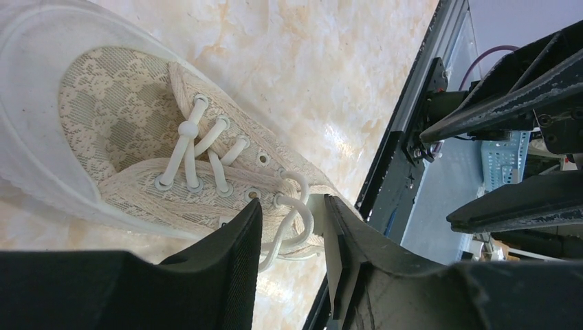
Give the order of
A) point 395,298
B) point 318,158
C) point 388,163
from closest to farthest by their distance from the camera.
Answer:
point 395,298, point 318,158, point 388,163

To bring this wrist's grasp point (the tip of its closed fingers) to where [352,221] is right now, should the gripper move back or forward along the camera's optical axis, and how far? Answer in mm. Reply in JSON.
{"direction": "back", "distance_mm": 38}

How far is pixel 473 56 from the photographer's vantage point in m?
0.70

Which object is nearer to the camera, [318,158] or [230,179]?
[230,179]

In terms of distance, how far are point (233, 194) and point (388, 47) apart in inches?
13.40

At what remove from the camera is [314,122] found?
0.31 m

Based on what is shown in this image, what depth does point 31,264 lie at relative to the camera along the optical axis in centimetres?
3.3

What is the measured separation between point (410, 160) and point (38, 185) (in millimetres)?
460

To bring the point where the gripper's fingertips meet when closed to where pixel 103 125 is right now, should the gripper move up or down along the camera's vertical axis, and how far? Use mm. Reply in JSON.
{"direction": "up", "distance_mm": 37}

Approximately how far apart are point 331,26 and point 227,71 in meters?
0.14

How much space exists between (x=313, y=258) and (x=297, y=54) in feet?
0.70

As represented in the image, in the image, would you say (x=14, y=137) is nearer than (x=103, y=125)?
Yes

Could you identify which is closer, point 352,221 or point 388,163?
point 352,221

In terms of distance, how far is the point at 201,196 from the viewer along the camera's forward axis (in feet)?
0.53

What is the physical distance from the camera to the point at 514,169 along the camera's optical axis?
2.564 feet

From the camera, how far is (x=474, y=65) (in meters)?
0.70

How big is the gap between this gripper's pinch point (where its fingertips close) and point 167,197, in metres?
0.07

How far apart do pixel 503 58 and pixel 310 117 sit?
176mm

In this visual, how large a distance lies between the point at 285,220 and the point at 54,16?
138mm

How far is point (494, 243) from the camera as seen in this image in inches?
38.46

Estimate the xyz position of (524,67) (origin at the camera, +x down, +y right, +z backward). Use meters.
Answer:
(-0.050, 0.117, -0.151)

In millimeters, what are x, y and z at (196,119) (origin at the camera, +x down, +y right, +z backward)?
(-23, -51, -152)

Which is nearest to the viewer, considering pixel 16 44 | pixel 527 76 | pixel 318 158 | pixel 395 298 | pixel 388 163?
pixel 395 298

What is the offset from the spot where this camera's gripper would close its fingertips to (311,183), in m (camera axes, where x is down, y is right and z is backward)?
(-0.006, 0.010, -0.054)

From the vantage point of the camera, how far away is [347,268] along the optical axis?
0.09m

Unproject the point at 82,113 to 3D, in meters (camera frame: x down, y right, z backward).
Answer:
(-0.022, -0.089, -0.123)

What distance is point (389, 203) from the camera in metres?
0.45
